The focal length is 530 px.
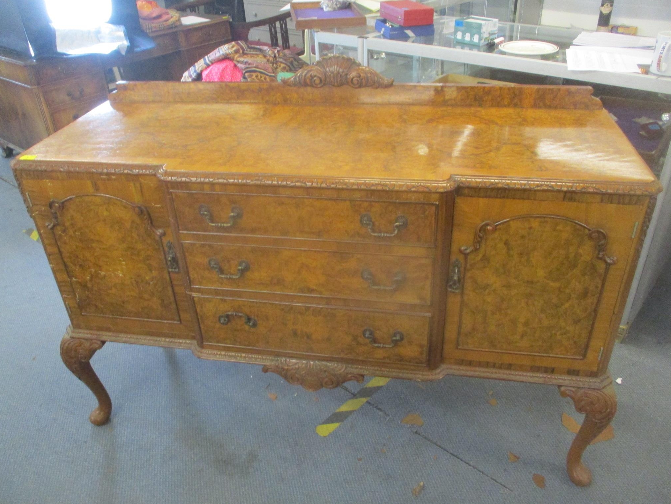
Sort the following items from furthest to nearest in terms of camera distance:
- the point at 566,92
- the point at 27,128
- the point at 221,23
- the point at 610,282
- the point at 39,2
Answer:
the point at 221,23, the point at 27,128, the point at 39,2, the point at 566,92, the point at 610,282

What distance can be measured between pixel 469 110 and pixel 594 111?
337 millimetres

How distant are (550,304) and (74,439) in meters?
1.54

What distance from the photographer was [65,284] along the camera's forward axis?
1479 millimetres

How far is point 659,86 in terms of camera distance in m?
1.61

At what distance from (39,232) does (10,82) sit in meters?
2.39

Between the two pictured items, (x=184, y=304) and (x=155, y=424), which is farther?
(x=155, y=424)

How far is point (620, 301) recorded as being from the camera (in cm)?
121

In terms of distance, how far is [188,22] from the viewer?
12.6ft

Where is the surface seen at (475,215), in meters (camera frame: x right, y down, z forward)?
(0.31, -0.08, 1.16)

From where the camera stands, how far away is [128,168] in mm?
1241

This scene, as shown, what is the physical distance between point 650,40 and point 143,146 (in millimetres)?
1897

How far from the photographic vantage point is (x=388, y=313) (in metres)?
1.34

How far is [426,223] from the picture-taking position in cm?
117

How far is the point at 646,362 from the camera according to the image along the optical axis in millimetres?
1951

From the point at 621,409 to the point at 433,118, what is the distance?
1188 millimetres

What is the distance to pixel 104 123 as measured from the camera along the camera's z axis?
4.94 ft

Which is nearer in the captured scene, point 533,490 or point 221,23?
point 533,490

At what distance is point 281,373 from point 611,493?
1.01 m

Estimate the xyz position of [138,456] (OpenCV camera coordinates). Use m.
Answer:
(-0.63, 0.65, 1.69)

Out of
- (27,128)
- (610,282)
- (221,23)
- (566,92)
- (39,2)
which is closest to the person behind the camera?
(610,282)

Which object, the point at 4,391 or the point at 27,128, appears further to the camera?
the point at 27,128

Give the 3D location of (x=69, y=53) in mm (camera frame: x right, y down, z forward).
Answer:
(-1534, -1143, 3038)
